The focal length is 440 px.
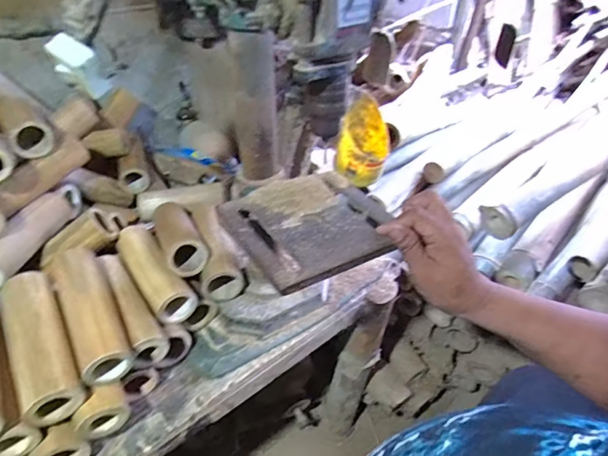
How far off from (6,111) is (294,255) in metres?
0.57

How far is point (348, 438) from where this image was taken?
3.519ft

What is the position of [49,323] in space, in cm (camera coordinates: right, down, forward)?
(-28.5, 10.6, 50.1)

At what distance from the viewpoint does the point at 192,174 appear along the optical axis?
3.103 ft

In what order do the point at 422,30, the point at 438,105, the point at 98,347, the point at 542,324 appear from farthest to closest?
1. the point at 422,30
2. the point at 438,105
3. the point at 98,347
4. the point at 542,324

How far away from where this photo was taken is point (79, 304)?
51.7 centimetres

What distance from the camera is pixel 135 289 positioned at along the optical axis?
0.60 metres

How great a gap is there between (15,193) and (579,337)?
726 mm

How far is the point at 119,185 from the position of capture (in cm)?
82.9

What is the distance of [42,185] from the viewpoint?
26.36 inches

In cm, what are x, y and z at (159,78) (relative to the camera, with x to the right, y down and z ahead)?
(-33.1, -34.4, 102.4)

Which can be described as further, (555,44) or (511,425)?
(555,44)

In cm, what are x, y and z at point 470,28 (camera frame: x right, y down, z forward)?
(78.1, -93.6, 206.8)

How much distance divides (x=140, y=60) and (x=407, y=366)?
0.88 meters

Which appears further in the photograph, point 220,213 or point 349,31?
point 220,213

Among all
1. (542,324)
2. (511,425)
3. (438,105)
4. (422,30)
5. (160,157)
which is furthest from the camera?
(422,30)

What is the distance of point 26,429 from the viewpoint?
445mm

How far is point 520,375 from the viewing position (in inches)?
25.79

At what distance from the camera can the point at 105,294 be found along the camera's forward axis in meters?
0.54

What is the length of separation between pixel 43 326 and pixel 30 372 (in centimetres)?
5.3

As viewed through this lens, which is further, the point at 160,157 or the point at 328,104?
the point at 160,157

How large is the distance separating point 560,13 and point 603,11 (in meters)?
0.17

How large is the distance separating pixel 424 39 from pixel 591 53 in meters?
0.73
